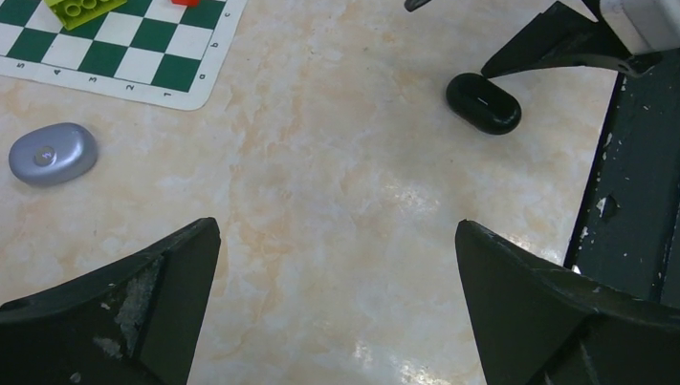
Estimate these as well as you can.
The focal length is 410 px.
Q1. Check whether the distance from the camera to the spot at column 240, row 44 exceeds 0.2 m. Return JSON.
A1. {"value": true}

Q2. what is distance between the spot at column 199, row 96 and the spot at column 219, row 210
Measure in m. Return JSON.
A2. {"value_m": 0.112}

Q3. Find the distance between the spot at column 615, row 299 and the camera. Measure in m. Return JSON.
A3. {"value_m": 0.082}

